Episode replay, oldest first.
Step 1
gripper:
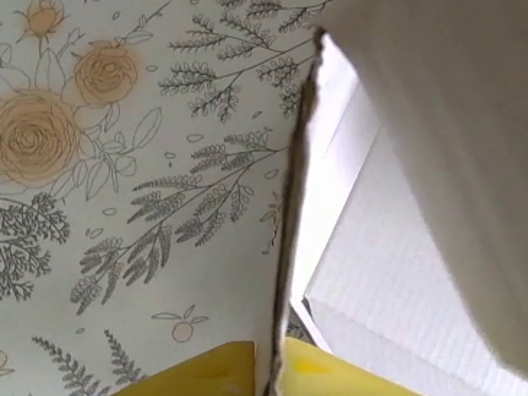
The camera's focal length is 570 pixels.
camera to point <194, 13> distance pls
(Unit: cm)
Roughly 25.3 centimeters
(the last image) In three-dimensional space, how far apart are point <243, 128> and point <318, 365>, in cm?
Roughly 17.5 centimeters
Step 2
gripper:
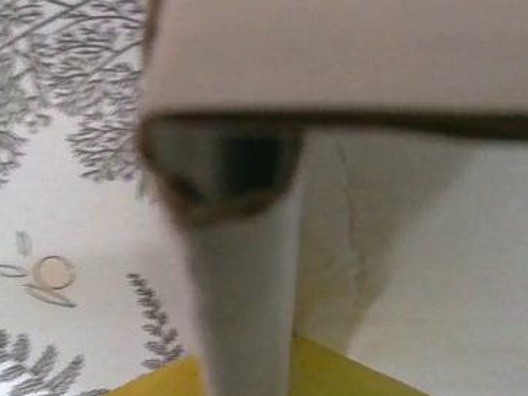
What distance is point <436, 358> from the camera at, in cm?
Roughly 14.6 centimeters
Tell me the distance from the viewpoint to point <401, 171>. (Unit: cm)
Roughly 13.5 centimeters
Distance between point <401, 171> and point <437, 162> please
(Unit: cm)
Roughly 0.9 centimeters
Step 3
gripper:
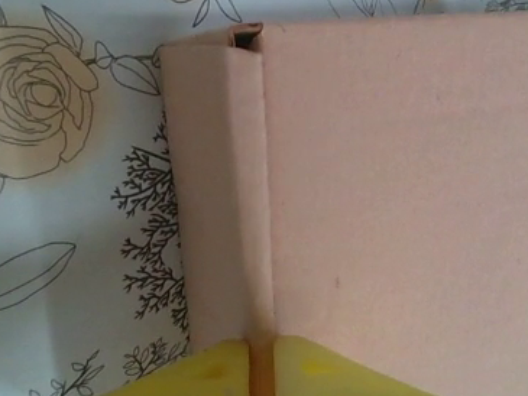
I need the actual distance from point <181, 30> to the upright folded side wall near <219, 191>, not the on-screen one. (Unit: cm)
Roughly 4.0 centimeters
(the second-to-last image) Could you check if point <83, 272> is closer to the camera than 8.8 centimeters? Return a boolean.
False
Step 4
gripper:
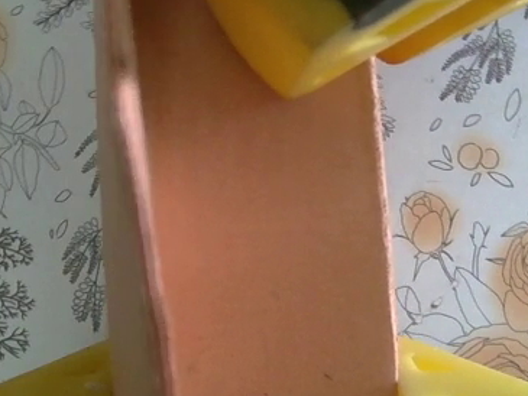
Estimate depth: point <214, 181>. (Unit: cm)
Roughly 6.9 centimeters
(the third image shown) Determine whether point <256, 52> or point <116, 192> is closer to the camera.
Point <256, 52>
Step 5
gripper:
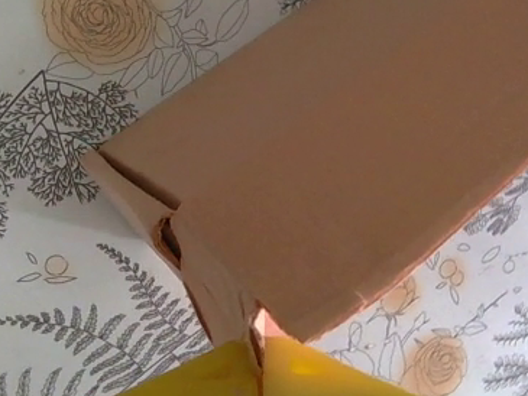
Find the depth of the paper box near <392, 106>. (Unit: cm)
Roughly 10.9 centimeters
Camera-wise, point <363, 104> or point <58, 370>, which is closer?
Point <363, 104>
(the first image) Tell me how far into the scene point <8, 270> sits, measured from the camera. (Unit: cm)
Roughly 22.9 centimeters
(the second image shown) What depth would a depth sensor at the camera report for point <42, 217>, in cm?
Roughly 11.3 centimeters
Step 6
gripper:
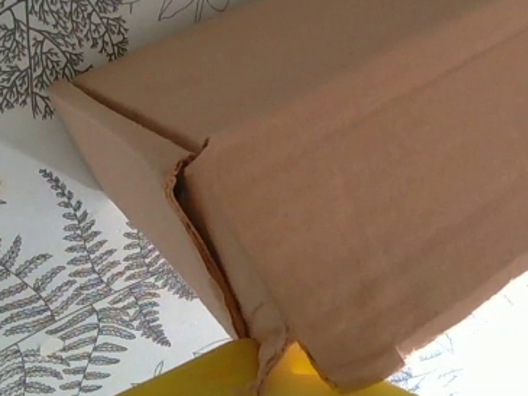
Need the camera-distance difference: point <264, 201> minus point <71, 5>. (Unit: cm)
Roughly -7.4 centimeters
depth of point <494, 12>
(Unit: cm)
Roughly 10.4 centimeters
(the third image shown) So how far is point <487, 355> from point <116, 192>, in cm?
Roughly 8.8 centimeters
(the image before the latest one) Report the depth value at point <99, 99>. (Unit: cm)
Roughly 19.8 centimeters
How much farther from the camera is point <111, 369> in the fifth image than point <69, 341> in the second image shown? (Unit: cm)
8.6 centimeters
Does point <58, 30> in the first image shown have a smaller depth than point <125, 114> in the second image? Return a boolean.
False
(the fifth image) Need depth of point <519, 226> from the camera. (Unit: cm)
Roughly 25.8 centimeters
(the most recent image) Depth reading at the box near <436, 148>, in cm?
Roughly 9.6 centimeters
